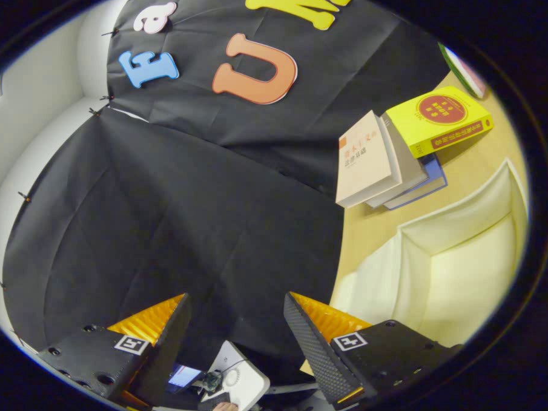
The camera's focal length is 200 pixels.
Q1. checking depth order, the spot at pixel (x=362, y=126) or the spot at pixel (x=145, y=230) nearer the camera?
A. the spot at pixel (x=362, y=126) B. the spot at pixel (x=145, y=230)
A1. A. the spot at pixel (x=362, y=126)

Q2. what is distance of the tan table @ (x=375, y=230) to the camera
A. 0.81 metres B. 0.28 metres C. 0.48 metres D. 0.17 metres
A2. C. 0.48 metres

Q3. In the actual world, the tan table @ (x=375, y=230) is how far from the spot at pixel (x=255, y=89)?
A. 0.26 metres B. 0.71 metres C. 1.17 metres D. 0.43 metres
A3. B. 0.71 metres

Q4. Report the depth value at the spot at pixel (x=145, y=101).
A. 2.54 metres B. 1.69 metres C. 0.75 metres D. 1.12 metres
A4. C. 0.75 metres

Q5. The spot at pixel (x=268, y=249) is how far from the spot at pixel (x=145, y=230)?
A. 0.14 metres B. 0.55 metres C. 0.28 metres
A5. B. 0.55 metres

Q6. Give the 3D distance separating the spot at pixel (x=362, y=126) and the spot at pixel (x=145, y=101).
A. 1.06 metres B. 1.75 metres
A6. A. 1.06 metres

